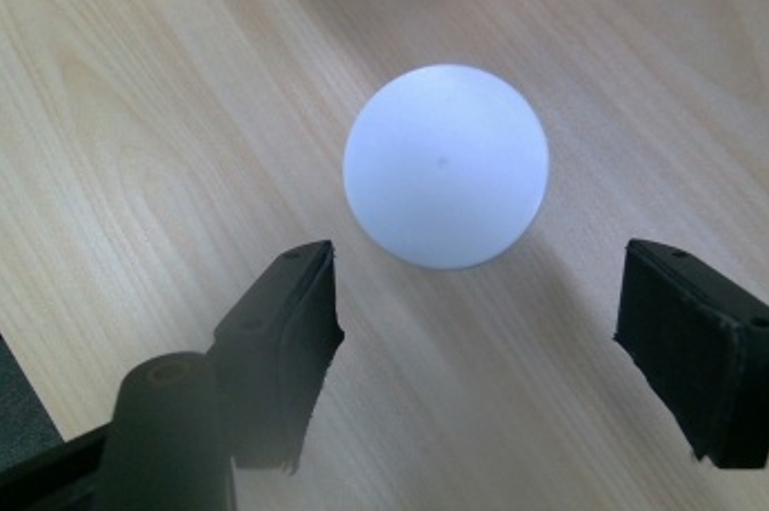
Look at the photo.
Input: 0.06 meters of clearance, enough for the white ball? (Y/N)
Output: Y
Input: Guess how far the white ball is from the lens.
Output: 0.093 meters
